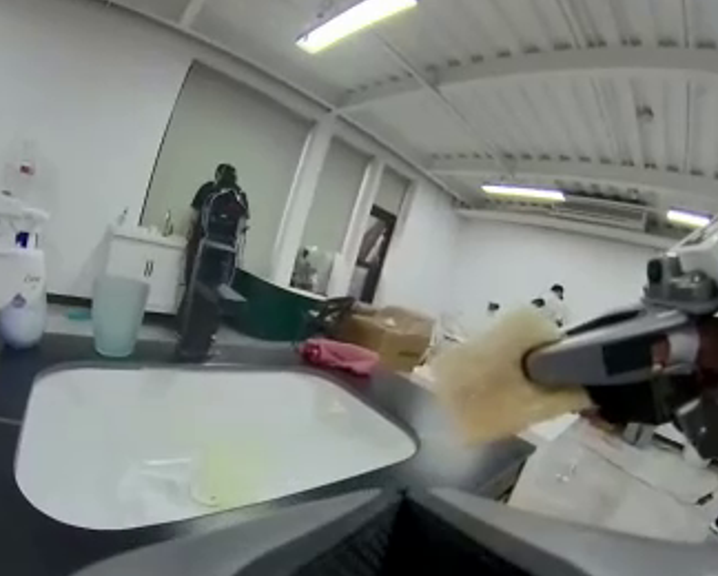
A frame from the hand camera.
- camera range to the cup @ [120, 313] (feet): 1.3
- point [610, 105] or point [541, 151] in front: point [610, 105]
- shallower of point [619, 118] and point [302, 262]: point [619, 118]
